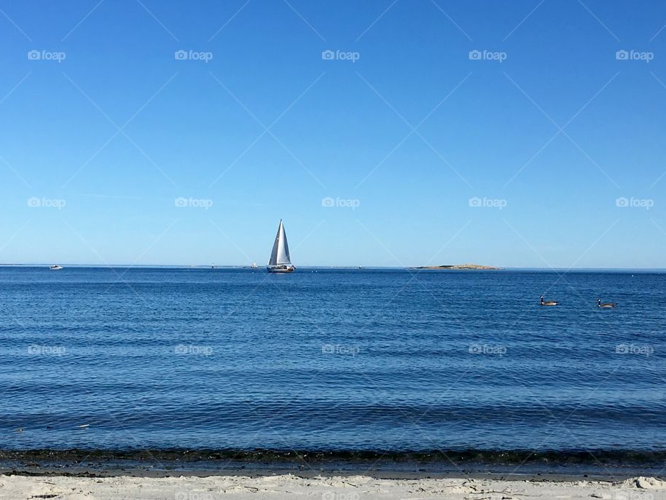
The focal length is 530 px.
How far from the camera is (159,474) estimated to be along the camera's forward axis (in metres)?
15.8

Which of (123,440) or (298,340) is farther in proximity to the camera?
(298,340)

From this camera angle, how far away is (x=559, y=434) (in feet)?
65.5

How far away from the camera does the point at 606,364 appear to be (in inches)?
1337

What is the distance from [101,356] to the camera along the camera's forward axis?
34.5 m

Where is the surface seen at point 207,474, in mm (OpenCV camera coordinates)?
(-3733, 6692, 15798)

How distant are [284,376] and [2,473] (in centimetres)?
1533

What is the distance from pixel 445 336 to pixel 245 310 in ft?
112

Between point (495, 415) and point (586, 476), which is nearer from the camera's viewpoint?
point (586, 476)

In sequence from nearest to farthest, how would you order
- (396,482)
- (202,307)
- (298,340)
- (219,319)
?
1. (396,482)
2. (298,340)
3. (219,319)
4. (202,307)

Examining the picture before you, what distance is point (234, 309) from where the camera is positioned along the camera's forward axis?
73.2m

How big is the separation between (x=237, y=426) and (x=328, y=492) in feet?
25.5

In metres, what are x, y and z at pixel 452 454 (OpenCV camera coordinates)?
(4.00, 6.87, 17.89)

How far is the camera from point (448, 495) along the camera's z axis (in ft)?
43.6

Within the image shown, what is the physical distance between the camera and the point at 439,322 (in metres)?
56.4

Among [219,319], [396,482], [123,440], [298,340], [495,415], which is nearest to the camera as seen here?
[396,482]

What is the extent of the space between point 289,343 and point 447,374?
1541 cm

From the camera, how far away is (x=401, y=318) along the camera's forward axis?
59.7 meters

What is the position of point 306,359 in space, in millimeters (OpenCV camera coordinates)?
(-1705, 7123, 34601)

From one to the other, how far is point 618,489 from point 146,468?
1343cm

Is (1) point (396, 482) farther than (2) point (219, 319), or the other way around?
(2) point (219, 319)

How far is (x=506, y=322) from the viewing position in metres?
57.1

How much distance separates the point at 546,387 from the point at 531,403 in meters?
3.67
